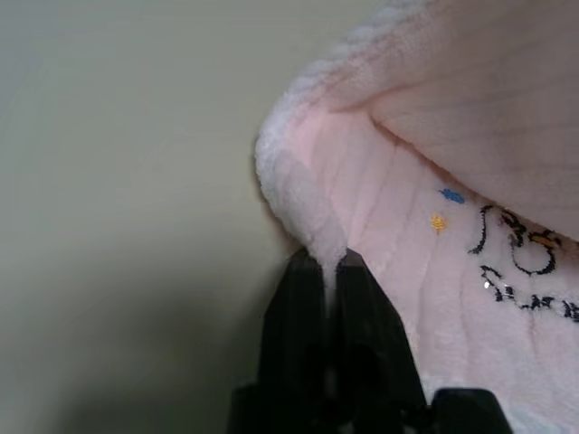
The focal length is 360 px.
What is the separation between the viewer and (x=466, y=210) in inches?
5.42

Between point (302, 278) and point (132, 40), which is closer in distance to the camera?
point (302, 278)

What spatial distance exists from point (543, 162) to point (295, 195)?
0.267ft

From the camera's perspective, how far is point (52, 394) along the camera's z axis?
93mm

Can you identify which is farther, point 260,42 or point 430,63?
point 260,42

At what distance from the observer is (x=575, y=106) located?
0.103 m

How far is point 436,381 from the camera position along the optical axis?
10.5 centimetres

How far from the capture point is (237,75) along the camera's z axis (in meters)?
0.178

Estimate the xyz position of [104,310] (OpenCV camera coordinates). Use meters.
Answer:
(-0.055, 0.027, 0.107)

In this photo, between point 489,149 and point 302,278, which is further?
point 489,149

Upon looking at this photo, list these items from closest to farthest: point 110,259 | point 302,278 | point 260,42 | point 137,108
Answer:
1. point 302,278
2. point 110,259
3. point 137,108
4. point 260,42

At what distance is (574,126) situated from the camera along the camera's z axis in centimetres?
10.5

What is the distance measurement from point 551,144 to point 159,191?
5.25 inches

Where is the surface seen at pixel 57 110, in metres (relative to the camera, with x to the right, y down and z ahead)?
(-0.096, -0.046, 0.148)

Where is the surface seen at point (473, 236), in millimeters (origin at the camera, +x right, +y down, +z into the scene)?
(69, 6, 133)

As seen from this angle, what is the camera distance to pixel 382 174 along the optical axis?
139 millimetres

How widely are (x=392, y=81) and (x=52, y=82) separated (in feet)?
0.475

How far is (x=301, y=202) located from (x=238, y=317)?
0.136ft

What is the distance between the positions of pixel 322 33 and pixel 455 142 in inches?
4.82

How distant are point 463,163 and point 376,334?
0.088 metres

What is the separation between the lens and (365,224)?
0.127 metres

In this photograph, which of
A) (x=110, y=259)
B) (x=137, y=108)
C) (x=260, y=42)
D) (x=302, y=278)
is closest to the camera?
(x=302, y=278)

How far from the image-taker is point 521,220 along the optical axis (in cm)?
13.7
